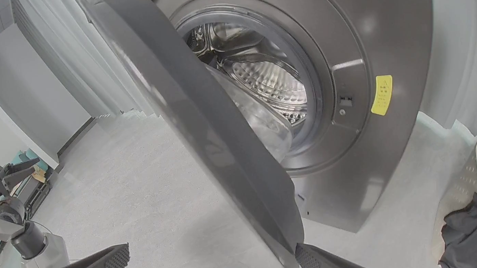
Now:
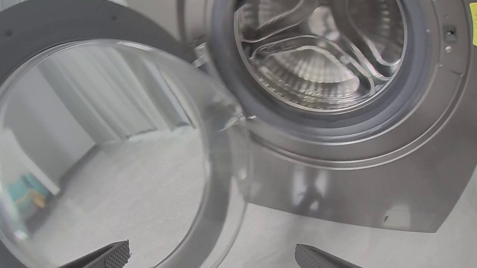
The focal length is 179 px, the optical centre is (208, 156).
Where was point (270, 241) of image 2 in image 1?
[226, 217]
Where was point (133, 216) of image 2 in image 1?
[127, 189]
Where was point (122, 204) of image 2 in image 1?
[117, 178]
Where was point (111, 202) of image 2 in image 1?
[107, 176]
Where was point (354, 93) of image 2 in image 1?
[304, 107]
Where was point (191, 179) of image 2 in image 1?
[175, 159]
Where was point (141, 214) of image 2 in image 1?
[133, 187]
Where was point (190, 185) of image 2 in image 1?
[173, 165]
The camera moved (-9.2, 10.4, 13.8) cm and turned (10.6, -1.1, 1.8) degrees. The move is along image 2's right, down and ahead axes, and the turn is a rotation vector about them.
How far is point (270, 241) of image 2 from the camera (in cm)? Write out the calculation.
Same point in image 1: (226, 217)
Lens distortion: too large to triangulate
Estimated depth: about 49.3 cm
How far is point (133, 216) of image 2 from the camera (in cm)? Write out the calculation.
Same point in image 1: (127, 189)
Lens distortion: too large to triangulate
Estimated depth: about 94.0 cm
